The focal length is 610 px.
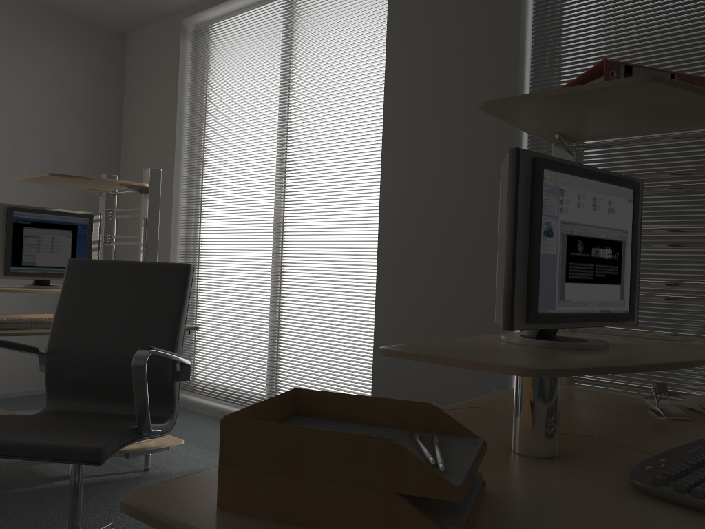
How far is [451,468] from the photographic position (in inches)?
29.2

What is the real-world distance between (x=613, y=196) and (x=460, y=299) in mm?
1621

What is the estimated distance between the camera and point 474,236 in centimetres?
300

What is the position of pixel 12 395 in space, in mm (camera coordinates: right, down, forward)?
(-2542, 974, 4558)

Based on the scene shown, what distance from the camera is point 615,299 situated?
1.47m

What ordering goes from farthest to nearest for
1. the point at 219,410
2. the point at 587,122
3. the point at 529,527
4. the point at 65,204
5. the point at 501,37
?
the point at 65,204 → the point at 219,410 → the point at 501,37 → the point at 587,122 → the point at 529,527

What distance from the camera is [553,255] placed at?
1.31 metres

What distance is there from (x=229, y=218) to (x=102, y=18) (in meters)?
2.08

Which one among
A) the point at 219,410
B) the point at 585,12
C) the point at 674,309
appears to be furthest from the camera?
the point at 219,410

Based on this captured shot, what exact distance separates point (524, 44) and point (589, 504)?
255 centimetres

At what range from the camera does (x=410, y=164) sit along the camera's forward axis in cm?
326

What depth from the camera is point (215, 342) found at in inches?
180

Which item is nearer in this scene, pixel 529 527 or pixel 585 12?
pixel 529 527

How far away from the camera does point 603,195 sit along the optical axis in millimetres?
1429

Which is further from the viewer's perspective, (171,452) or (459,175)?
(171,452)

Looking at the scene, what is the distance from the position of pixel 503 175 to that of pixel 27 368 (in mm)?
4490

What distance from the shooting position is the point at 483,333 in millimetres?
2949

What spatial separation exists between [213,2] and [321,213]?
1845mm

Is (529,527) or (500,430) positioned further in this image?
(500,430)

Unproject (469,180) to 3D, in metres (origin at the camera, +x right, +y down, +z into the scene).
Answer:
(0.58, -0.42, 3.03)

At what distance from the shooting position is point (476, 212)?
300 centimetres

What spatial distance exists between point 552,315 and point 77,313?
1706 millimetres

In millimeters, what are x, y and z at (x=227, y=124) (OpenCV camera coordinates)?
(-938, -1051, 4581)
